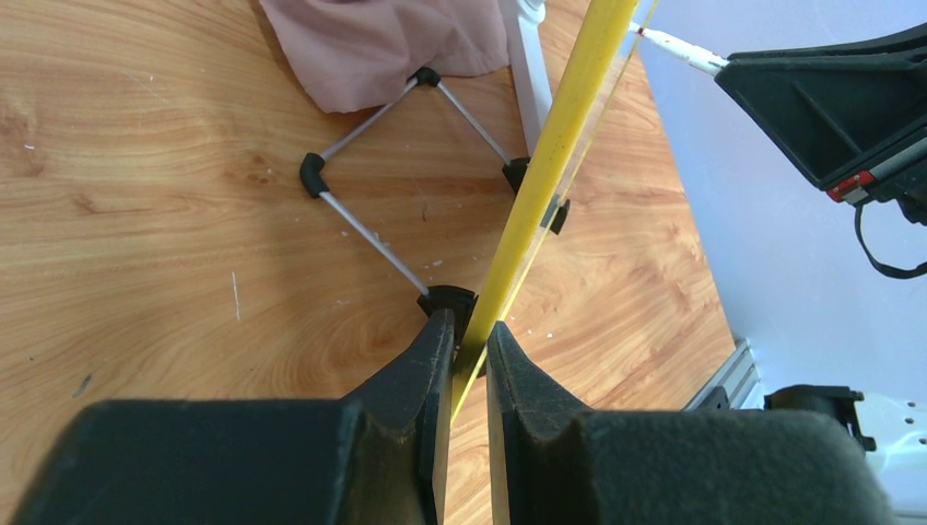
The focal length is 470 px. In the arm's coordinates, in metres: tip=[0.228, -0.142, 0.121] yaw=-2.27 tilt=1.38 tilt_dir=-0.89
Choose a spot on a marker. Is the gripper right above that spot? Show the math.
Marker: pixel (706, 60)
Going straight down, the gripper lands at: (299, 376)
Offset right in the picture ≈ 0.117 m
Offset up in the picture ≈ 0.162 m
Picture right, in the arm's axes = (cos(yaw), sin(yaw)) = (cos(-2.27), sin(-2.27)) = (-0.644, -0.765)
Picture up, in the arm's axes = (-sin(yaw), cos(yaw)) = (0.765, -0.644)
Move = offset right × picture right + offset up × picture up = 0.117 × (-0.644, -0.765) + 0.162 × (0.765, -0.644) = (0.049, -0.194) m
New position = tip + move = (0.228, -0.142) + (0.049, -0.194) = (0.277, -0.336) m
Distance to move = √(0.049² + (-0.194)²) = 0.200 m
Lined up (within 0.02 m)? 0.200 ≥ 0.02, so no
